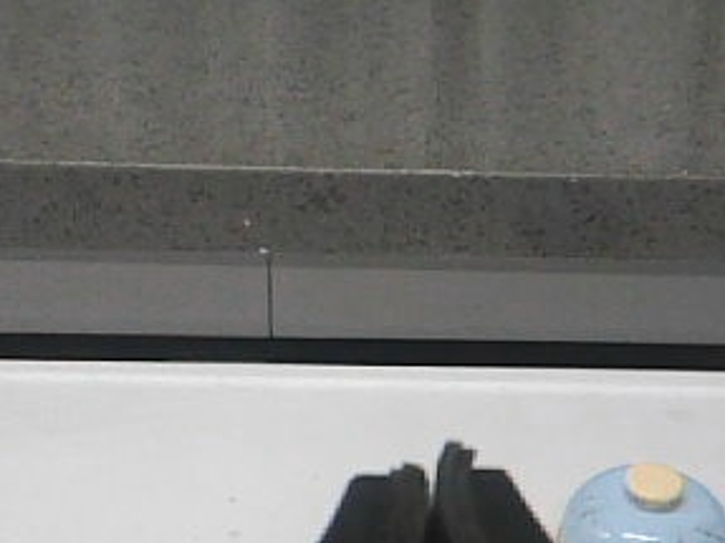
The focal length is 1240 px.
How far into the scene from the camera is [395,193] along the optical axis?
0.515 metres

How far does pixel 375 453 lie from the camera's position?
50.2cm

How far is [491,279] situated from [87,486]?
18.9cm

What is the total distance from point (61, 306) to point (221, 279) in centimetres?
7.3

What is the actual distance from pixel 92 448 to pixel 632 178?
24.6cm

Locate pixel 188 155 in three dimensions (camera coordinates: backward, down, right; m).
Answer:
(-0.527, -0.049, -0.073)

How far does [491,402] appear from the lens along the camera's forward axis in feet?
1.745

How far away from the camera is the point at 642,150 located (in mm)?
529

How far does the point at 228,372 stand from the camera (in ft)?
1.829

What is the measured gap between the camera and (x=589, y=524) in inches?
16.32

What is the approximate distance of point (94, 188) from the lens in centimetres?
52.1

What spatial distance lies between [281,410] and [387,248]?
0.271 feet

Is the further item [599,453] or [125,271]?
[125,271]

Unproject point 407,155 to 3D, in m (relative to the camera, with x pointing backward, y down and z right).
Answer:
(-0.528, -0.050, 0.019)

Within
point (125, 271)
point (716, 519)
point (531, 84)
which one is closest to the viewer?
point (716, 519)

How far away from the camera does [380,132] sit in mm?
552

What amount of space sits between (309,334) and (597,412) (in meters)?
0.134

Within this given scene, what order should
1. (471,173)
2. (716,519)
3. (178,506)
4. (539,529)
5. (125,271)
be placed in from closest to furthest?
(539,529)
(716,519)
(178,506)
(471,173)
(125,271)

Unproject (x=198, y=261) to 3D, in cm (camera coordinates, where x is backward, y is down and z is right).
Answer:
(-54.3, -0.4, -7.1)

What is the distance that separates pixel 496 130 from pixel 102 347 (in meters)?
0.204

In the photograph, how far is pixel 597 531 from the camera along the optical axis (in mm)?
411

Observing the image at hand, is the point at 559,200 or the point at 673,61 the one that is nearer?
the point at 559,200
